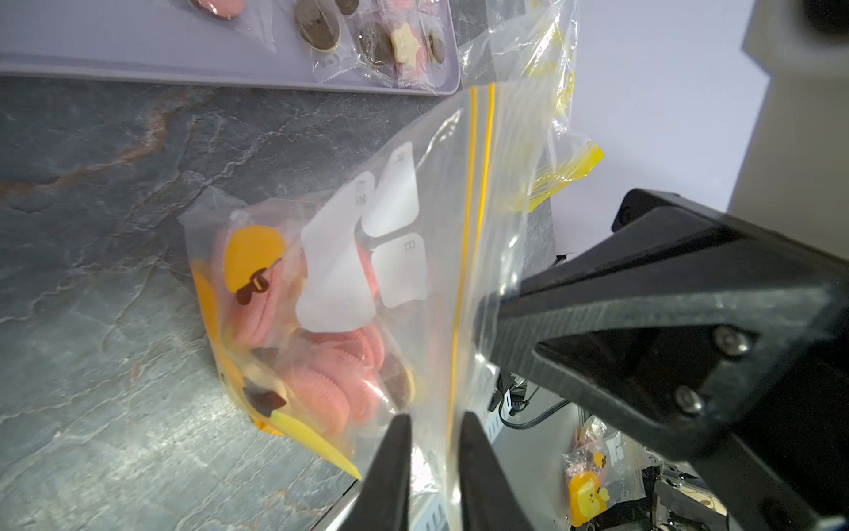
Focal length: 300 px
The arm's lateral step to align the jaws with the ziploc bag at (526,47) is 10.8 centimeters to the right.
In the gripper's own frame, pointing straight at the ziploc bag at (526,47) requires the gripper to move up.
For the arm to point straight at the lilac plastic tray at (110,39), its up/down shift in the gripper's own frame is 11.2 centimeters up.
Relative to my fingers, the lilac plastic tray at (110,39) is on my left.
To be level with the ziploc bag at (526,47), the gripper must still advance 32.8 centimeters.
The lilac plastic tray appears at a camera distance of 14.3 centimeters.
